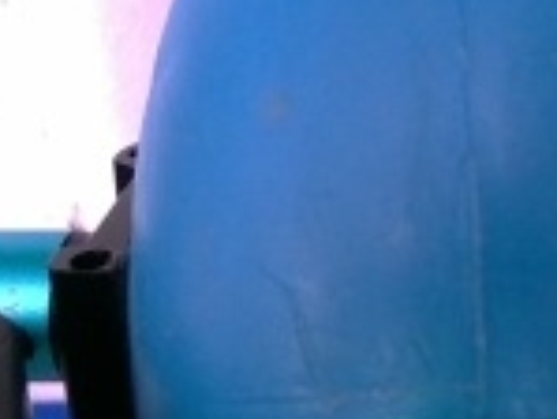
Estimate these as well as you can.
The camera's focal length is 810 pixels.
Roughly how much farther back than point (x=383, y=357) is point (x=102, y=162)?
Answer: Estimated 0.249 m.
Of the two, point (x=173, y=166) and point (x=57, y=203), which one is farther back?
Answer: Looks like point (x=57, y=203).
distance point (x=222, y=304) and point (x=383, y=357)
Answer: That's roughly 0.015 m.
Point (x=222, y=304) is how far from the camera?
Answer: It's 0.070 m away.
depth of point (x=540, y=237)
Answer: It's about 0.066 m away.
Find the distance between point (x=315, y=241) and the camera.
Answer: 0.068 m from the camera.
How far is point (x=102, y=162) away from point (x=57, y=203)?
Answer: The distance is about 0.027 m.
